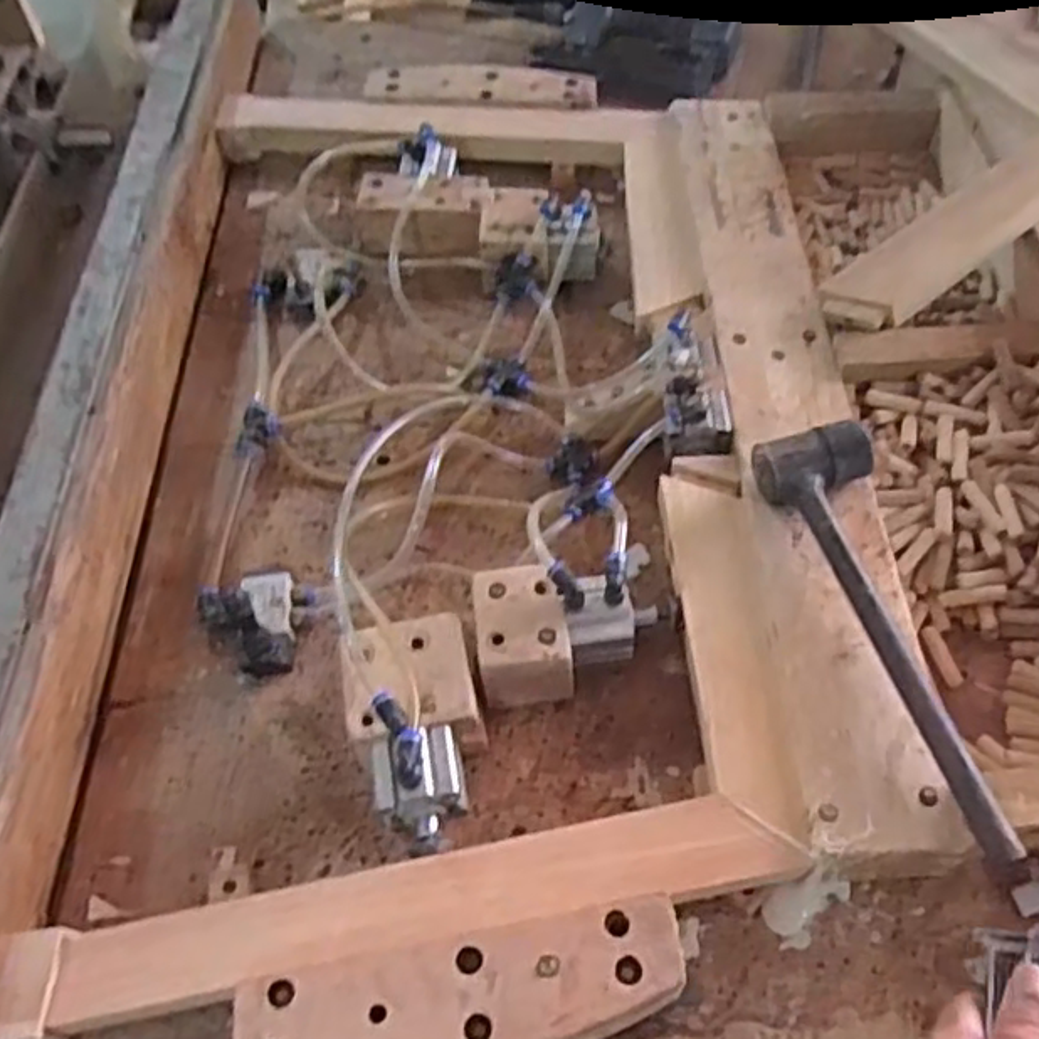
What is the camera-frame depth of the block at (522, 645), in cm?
69.7
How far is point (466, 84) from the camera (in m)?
1.045
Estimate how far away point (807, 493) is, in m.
0.632
